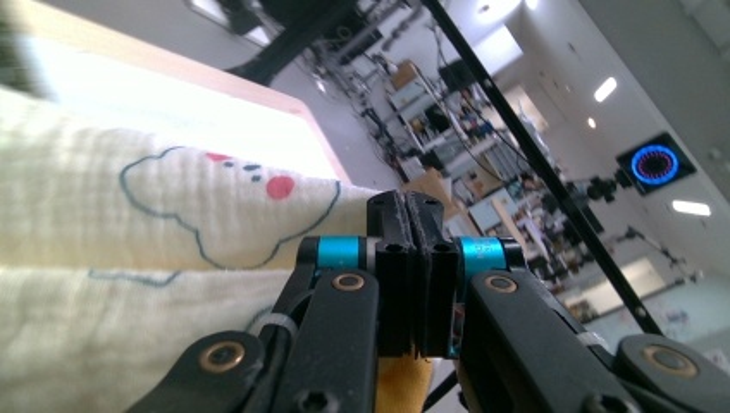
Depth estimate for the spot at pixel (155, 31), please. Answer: I'd estimate 1.60 m.
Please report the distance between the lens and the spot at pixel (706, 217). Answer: Roughly 3.87 m.
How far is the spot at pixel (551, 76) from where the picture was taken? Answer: Close to 4.56 m.
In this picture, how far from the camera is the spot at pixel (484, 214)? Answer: Roughly 4.75 m.
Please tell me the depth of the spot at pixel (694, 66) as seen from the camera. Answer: 3.79 m.
